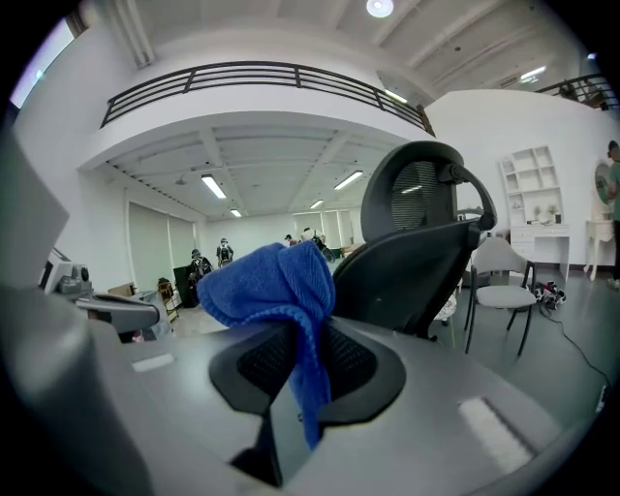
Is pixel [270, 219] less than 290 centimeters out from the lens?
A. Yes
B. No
B
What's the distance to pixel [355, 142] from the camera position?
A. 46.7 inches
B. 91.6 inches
B
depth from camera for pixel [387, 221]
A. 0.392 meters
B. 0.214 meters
B
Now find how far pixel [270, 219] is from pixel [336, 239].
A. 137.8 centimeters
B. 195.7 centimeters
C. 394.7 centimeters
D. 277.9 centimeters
D
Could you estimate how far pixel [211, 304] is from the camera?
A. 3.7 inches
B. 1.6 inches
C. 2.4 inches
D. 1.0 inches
A
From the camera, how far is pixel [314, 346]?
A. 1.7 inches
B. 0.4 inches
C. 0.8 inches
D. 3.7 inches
D
